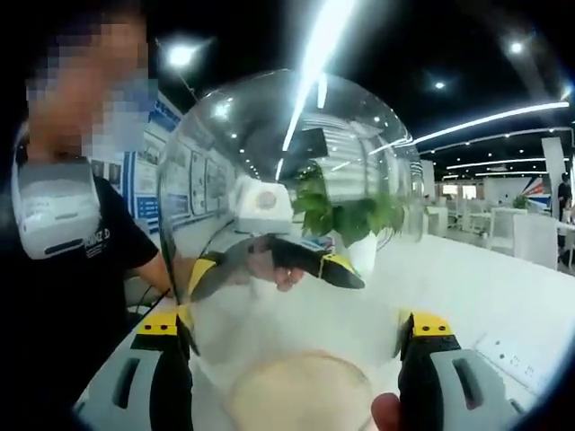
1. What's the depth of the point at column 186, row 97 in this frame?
2.16 m
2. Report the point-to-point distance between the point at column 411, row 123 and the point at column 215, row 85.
3.59 m
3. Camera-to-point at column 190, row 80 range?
1.94 m
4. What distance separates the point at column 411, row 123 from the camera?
2.87 m
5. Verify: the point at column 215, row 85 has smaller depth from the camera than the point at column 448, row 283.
no
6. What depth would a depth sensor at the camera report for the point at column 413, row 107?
2.35 m
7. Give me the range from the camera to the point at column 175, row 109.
2.07 m
